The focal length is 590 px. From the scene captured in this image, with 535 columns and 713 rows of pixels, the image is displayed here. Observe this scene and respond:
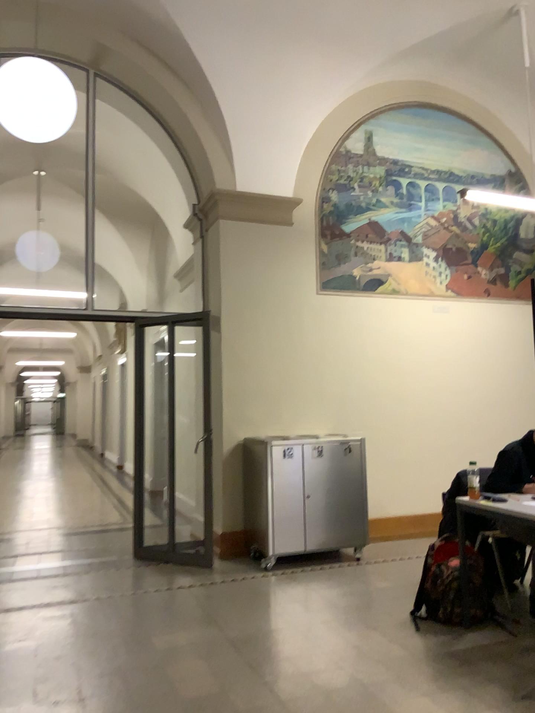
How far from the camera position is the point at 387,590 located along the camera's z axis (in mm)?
3883

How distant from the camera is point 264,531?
15.2 feet

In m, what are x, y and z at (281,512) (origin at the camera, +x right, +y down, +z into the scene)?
(0.12, 1.29, 4.67)

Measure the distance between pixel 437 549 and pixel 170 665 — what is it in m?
1.73

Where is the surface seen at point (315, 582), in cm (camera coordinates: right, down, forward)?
(33, 161, 409)

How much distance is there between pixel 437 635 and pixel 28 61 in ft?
13.0

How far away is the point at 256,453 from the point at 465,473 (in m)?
1.76

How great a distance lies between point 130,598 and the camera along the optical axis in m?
3.86

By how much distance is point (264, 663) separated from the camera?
2855 mm

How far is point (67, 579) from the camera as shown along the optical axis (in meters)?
4.29

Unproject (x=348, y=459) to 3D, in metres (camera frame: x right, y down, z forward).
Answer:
(0.69, 0.93, 4.99)

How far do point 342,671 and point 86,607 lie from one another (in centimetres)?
177

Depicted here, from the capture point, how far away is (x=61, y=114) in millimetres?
3498

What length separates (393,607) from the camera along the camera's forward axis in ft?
11.7

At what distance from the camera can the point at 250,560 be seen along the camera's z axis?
4738mm

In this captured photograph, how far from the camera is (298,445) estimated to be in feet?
15.6
